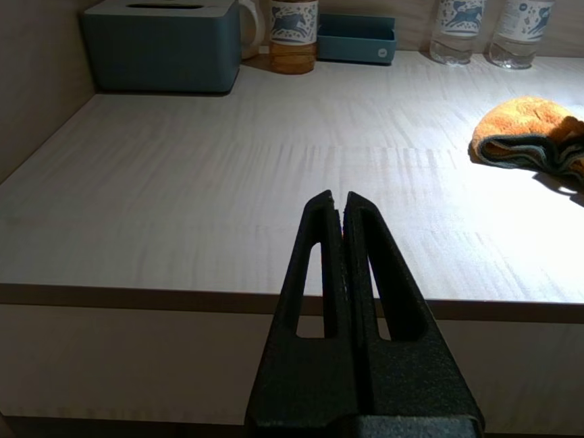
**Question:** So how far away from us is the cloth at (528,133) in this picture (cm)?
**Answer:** Maybe 40.4 cm.

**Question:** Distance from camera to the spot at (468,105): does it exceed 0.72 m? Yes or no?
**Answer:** No.

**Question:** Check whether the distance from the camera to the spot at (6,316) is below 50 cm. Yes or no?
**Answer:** Yes.

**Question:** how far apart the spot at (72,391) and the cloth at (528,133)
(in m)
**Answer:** They're about 0.456 m apart.

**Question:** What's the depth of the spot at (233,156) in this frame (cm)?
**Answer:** Estimated at 41.2 cm.

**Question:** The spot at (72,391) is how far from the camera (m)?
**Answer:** Close to 0.350 m.

